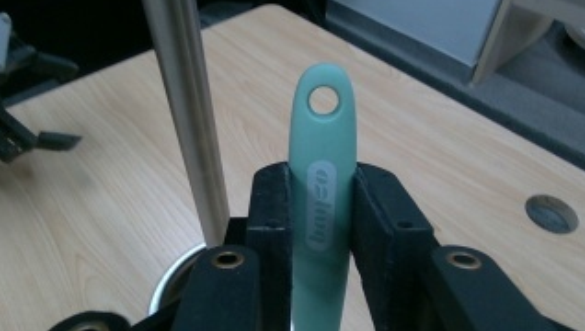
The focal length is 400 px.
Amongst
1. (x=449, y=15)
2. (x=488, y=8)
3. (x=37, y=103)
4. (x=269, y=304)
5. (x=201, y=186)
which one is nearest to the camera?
(x=269, y=304)

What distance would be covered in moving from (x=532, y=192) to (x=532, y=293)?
12.3cm

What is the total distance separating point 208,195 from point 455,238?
27.4 cm

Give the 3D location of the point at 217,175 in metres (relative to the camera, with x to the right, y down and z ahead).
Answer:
(-0.039, 0.005, 0.208)

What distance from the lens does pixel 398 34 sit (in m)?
1.70

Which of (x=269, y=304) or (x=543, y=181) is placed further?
(x=543, y=181)

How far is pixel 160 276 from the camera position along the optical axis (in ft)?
1.17

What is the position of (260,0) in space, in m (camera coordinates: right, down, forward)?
(-0.125, -0.636, 1.547)

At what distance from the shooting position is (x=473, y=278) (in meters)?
0.06

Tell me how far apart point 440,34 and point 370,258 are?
1.67 metres

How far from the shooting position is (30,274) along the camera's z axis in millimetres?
358

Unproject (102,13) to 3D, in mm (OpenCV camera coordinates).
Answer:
(-716, -570, 1489)

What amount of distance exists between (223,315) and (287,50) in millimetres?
595

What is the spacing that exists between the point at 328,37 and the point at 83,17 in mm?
1195

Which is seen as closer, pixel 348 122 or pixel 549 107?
pixel 348 122

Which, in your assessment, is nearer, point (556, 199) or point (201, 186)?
point (201, 186)

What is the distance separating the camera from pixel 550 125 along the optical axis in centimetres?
142.8

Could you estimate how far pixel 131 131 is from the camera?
0.49 meters

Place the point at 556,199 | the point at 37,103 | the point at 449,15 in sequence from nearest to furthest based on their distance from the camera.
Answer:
1. the point at 556,199
2. the point at 37,103
3. the point at 449,15

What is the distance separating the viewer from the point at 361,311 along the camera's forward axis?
1.108ft

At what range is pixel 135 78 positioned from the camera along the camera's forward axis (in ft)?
1.87

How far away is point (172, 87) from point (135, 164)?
325mm

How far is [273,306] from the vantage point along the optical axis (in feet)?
0.26
